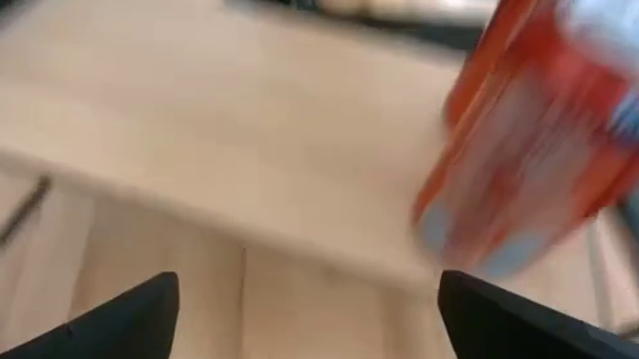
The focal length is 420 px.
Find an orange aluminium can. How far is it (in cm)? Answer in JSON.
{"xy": [572, 125], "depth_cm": 13.1}
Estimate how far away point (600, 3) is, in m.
0.130
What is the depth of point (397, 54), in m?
0.317
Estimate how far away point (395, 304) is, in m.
0.357
